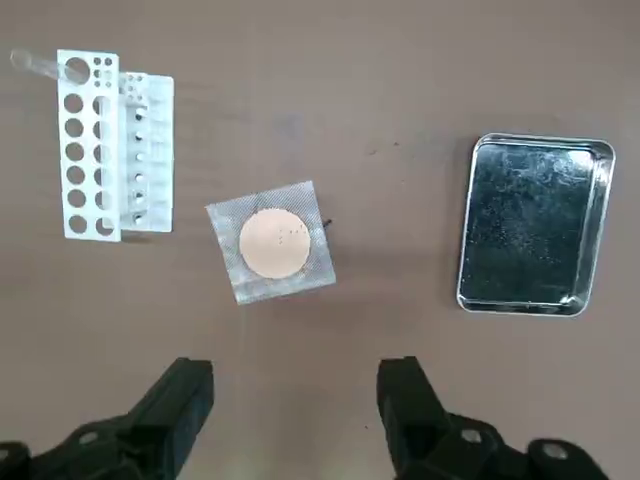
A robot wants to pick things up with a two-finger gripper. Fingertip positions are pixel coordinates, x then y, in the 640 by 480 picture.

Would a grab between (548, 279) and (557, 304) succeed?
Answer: No

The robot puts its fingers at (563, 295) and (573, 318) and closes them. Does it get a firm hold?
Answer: Yes

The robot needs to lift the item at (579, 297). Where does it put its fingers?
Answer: [[573, 231], [609, 232]]

